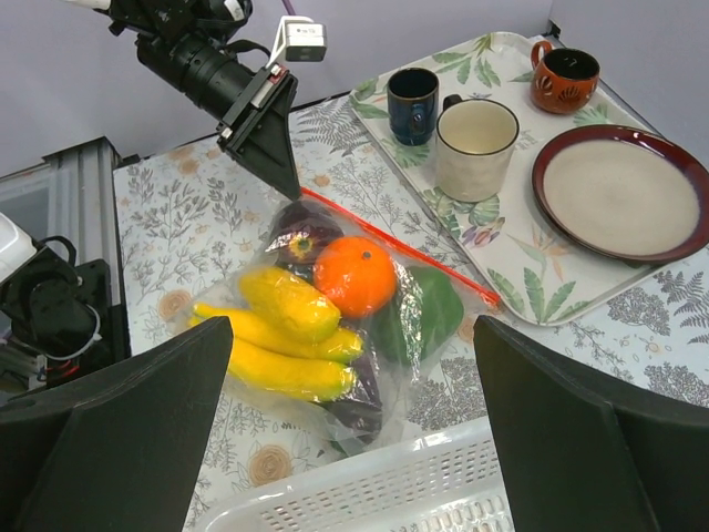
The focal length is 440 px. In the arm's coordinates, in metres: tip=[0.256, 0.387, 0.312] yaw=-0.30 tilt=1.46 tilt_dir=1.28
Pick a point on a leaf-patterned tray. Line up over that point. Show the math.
Leaf-patterned tray: at (550, 282)
Spot straight below the gripper: (375, 445)
Gap right in the picture ≈ 0.189 m
Gap up in the picture ≈ 0.184 m
Picture right, in the arm's axes = (cos(yaw), sin(yaw)) = (cos(-0.30), sin(-0.30)) = (0.955, -0.296)
Picture up, in the arm's axes = (-sin(yaw), cos(yaw)) = (0.296, 0.955)
Move = gap right × picture right + gap up × picture up = 0.189 × (0.955, -0.296) + 0.184 × (0.296, 0.955) = (0.235, 0.120) m
New position = tip + move = (0.256, 0.387) + (0.235, 0.120) = (0.491, 0.507) m
Distance to move = √(0.235² + 0.120²) = 0.264 m
Already lined up (within 0.02 m)? 0.264 ≥ 0.02, so no
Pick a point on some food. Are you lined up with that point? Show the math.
Food: at (356, 274)
Spot straight below the gripper: (375, 445)
Gap right in the picture ≈ -0.013 m
Gap up in the picture ≈ 0.138 m
Picture right, in the arm's axes = (cos(yaw), sin(yaw)) = (cos(-0.30), sin(-0.30)) = (0.955, -0.296)
Picture up, in the arm's axes = (-sin(yaw), cos(yaw)) = (0.296, 0.955)
Move = gap right × picture right + gap up × picture up = -0.013 × (0.955, -0.296) + 0.138 × (0.296, 0.955) = (0.028, 0.136) m
New position = tip + move = (0.256, 0.387) + (0.028, 0.136) = (0.284, 0.523) m
Distance to move = √(0.028² + 0.136²) = 0.139 m
Lined up (within 0.02 m)? 0.139 ≥ 0.02, so no
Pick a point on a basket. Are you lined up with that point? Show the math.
Basket: at (434, 482)
Spot straight below the gripper: (375, 445)
Gap right in the picture ≈ 0.045 m
Gap up in the picture ≈ -0.016 m
Picture right, in the arm's axes = (cos(yaw), sin(yaw)) = (cos(-0.30), sin(-0.30)) = (0.955, -0.296)
Picture up, in the arm's axes = (-sin(yaw), cos(yaw)) = (0.296, 0.955)
Move = gap right × picture right + gap up × picture up = 0.045 × (0.955, -0.296) + (-0.016) × (0.296, 0.955) = (0.038, -0.029) m
New position = tip + move = (0.256, 0.387) + (0.038, -0.029) = (0.294, 0.358) m
Distance to move = √(0.038² + (-0.029)²) = 0.048 m
Lined up (within 0.02 m)? 0.048 ≥ 0.02, so no
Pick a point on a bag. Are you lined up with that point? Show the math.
Bag: at (343, 315)
Spot straight below the gripper: (375, 445)
Gap right in the picture ≈ -0.025 m
Gap up in the picture ≈ 0.108 m
Picture right, in the arm's axes = (cos(yaw), sin(yaw)) = (cos(-0.30), sin(-0.30)) = (0.955, -0.296)
Picture up, in the arm's axes = (-sin(yaw), cos(yaw)) = (0.296, 0.955)
Move = gap right × picture right + gap up × picture up = -0.025 × (0.955, -0.296) + 0.108 × (0.296, 0.955) = (0.008, 0.111) m
New position = tip + move = (0.256, 0.387) + (0.008, 0.111) = (0.264, 0.498) m
Distance to move = √(0.008² + 0.111²) = 0.111 m
Lined up (within 0.02 m)? 0.111 ≥ 0.02, so no
